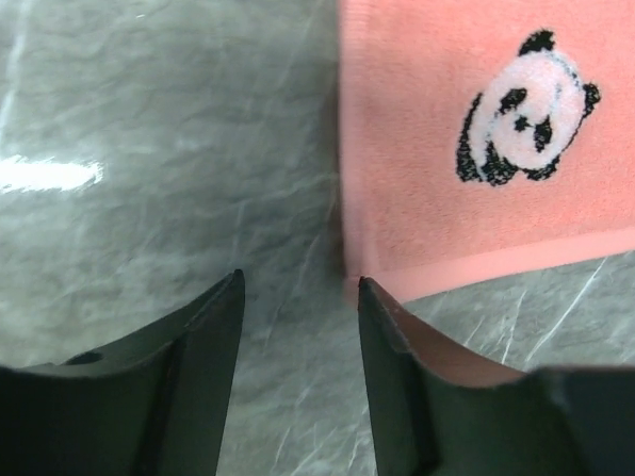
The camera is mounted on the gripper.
Input: Okay, the spot at (x=255, y=161) versus the spot at (x=149, y=372): which one's closer to the camera?
Output: spot at (x=149, y=372)
Input: Which lies at the greater depth: the spot at (x=355, y=120) or the spot at (x=440, y=277)?
Output: spot at (x=440, y=277)
Input: Distance, the spot at (x=355, y=120) to the spot at (x=255, y=161)? [m] Digits only.
Output: 0.037
